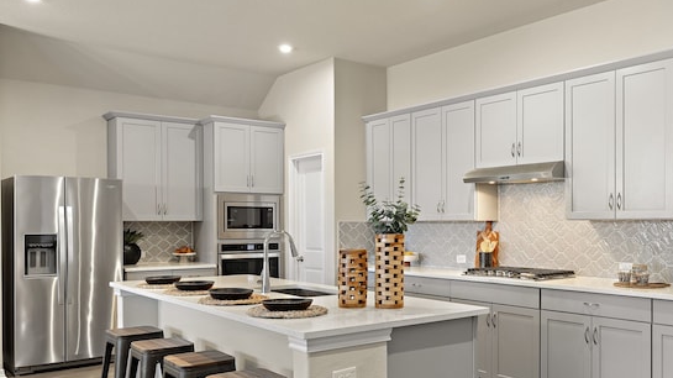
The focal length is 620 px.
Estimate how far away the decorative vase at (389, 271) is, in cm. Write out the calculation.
Opposite edges: (389, 233), (389, 308)
Actual size ≈ 38.6 cm
Size in pixels = 308 − 233 = 75 px
Distance = focal length × actual size / size in pixels = 620 × 38.6 / 75 = 319.1 cm
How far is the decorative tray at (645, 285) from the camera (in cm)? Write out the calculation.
Opposite edges: (613, 285), (670, 285)
Actual size ≈ 39.8 cm
Size in pixels = 670 − 613 = 57 px
Distance = focal length × actual size / size in pixels = 620 × 39.8 / 57 = 432.9 cm
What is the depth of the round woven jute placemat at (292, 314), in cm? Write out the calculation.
Opposite edges: (246, 312), (328, 311)
Actual size ≈ 39.2 cm
Size in pixels = √((328 − 246)² + (312 − 311)²) = 82 px
Distance = focal length × actual size / size in pixels = 620 × 39.2 / 82 = 296.4 cm
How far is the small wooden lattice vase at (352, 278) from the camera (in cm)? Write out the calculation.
Opposite edges: (352, 248), (352, 308)
Actual size ≈ 31.0 cm
Size in pixels = 308 − 248 = 60 px
Distance = focal length × actual size / size in pixels = 620 × 31.0 / 60 = 320.3 cm
